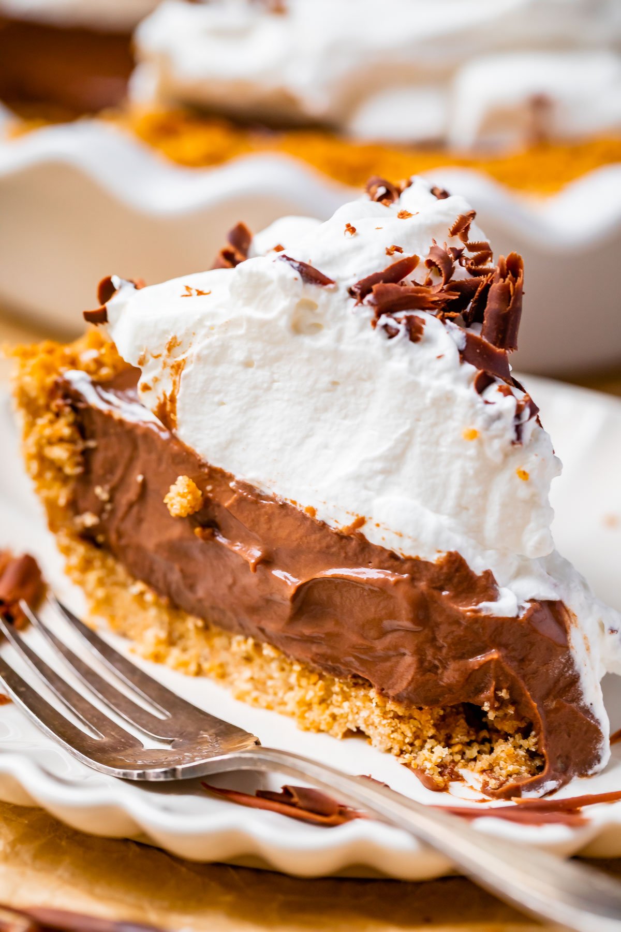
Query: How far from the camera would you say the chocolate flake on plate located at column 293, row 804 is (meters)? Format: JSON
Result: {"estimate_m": 0.246}
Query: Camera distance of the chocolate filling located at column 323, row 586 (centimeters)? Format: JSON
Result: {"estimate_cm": 27.0}
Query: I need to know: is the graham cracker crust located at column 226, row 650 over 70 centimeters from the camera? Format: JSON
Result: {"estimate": false}
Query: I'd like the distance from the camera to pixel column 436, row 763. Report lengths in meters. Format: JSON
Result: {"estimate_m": 0.264}
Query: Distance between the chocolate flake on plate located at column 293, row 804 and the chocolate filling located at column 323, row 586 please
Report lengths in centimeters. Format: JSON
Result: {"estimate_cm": 4.0}
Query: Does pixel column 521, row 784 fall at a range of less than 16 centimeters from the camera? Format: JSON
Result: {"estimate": false}
